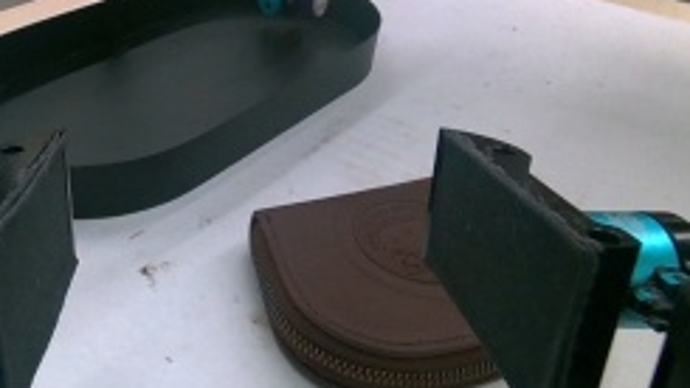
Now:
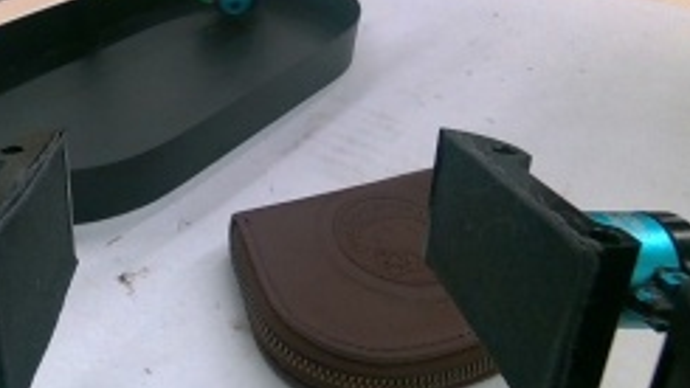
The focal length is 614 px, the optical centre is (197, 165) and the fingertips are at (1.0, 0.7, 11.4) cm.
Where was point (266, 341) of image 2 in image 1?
[284, 334]
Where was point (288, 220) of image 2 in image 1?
[308, 219]
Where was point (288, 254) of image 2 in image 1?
[308, 251]
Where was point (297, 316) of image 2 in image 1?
[317, 310]
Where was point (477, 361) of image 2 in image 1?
[488, 359]
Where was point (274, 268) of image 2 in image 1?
[294, 264]
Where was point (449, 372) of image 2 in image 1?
[463, 369]
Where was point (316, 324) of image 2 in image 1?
[336, 318]
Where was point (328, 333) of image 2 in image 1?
[346, 326]
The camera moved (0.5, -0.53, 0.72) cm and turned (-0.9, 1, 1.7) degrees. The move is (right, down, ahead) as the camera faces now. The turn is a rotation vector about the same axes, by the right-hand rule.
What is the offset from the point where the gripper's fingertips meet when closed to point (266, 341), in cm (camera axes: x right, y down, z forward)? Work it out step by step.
In image 1: (284, 334)
Lens distortion: small
Without the rotation = (284, 334) rotated by (0.9, -1, -1.7) degrees = (278, 321)
Parallax in y = 321 − 341 = -20 px
Pixels from centre = 321 − 165 = 156 px
Depth = (focal length × move down − pixels from centre × move ahead) ÷ parallax = (614 × (-0.53) − 156 × 0.72) ÷ (-20) = (-325.42 − 112.32) ÷ (-20) = -437.74 ÷ (-20) = 21.9 cm
Right of the camera = (x − centre x) × depth ÷ focal length = (266 − 197) × 21.9 ÷ 614 = 2.5 cm
Down from the camera = (y − centre y) × depth ÷ focal length = (341 − 165) × 21.9 ÷ 614 = 6.3 cm
From the fingertips = (right, down, depth) − fingertips = (2.5, 6.3, 21.9) − (1.0, 0.7, 11.4) = (1.5, 5.6, 10.5) cm
Between the fingers? no
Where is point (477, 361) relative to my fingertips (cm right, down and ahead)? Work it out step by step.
In image 1: (488, 359)
Lens distortion: small
Without the rotation = (488, 359) rotated by (0.9, -1, -1.7) degrees = (479, 338)
Parallax in y = 338 − 361 = -23 px
Pixels from centre = 338 − 165 = 173 px
Depth = (focal length × move down − pixels from centre × move ahead) ÷ parallax = (614 × (-0.53) − 173 × 0.72) ÷ (-23) = (-325.42 − 124.56) ÷ (-23) = -449.98 ÷ (-23) = 19.6 cm
Right of the camera = (x − centre x) × depth ÷ focal length = (477 − 197) × 19.6 ÷ 614 = 8.9 cm
Down from the camera = (y − centre y) × depth ÷ focal length = (361 − 165) × 19.6 ÷ 614 = 6.3 cm
From the fingertips = (right, down, depth) − fingertips = (8.9, 6.3, 19.6) − (1.0, 0.7, 11.4) = (7.9, 5.6, 8.2) cm
Between the fingers? no
